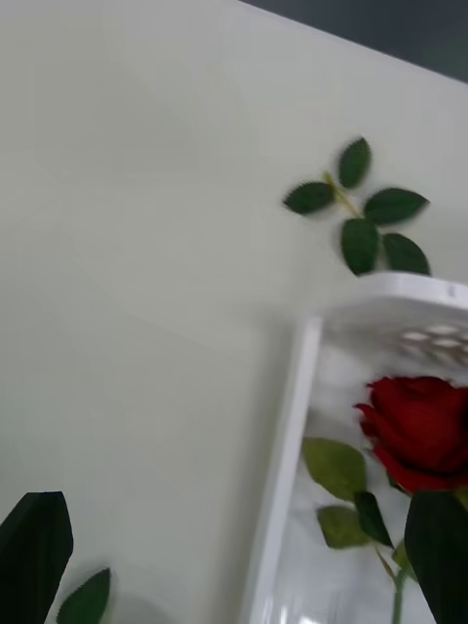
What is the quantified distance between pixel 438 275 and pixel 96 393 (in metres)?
0.317

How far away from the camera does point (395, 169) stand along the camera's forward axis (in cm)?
34.5

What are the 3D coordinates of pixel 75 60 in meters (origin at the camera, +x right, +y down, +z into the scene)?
(-0.146, -0.240, 0.361)

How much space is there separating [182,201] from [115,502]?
10.58 inches

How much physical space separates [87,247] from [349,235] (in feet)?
0.766

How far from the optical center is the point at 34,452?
1.077 ft

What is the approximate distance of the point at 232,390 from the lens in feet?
1.082

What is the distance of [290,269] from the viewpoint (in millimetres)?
338

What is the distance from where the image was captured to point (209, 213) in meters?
0.344

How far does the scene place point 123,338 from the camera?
0.336 meters

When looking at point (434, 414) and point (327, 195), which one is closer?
point (434, 414)

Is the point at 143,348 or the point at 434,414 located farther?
the point at 143,348

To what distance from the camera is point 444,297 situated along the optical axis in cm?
21.4

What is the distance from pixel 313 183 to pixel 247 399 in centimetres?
19.8

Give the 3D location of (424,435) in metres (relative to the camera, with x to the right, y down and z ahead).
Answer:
(0.126, 0.079, 0.246)

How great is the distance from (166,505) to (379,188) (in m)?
0.333

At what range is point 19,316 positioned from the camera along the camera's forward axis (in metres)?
0.339

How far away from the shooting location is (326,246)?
34.0 cm

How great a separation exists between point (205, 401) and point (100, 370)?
0.095 metres

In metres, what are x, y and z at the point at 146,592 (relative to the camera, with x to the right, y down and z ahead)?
(-0.069, 0.233, 0.316)

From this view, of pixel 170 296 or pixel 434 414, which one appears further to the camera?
pixel 170 296
